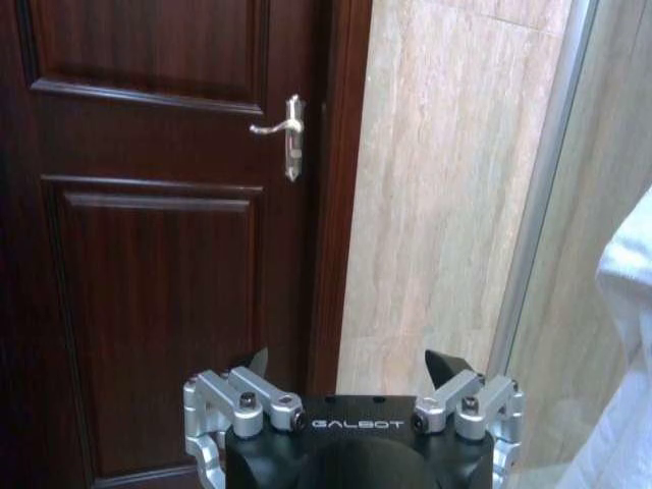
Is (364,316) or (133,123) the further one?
(364,316)

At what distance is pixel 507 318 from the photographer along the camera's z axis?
96.1cm

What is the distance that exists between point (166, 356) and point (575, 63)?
44.59 inches

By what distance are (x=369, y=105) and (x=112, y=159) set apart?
1.785 ft

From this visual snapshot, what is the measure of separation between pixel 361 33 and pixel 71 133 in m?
0.591

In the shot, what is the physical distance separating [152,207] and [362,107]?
485mm

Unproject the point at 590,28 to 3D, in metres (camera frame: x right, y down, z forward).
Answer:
(0.596, -0.383, 0.771)

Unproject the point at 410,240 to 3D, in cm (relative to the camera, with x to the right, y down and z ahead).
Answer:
(19.2, -1.4, 83.0)

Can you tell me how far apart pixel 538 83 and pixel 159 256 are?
0.950 m

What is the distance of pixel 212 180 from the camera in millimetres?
744

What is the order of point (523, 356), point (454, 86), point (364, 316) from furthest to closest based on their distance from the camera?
point (523, 356) → point (364, 316) → point (454, 86)

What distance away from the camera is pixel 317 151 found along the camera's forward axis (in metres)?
0.757

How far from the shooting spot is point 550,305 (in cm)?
93.3

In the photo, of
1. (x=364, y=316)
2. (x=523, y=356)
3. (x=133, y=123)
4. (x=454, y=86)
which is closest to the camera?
(x=133, y=123)

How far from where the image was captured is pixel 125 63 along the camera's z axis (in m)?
0.642

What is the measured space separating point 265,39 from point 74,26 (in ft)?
1.133

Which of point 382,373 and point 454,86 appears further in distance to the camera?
point 382,373

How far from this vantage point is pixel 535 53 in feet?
2.554

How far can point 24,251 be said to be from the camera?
0.676m

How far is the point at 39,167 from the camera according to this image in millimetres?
649

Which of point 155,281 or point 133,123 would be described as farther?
point 155,281

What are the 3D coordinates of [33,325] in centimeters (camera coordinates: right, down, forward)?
(-65.7, 12.7, 72.0)

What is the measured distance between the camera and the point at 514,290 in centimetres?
94.1
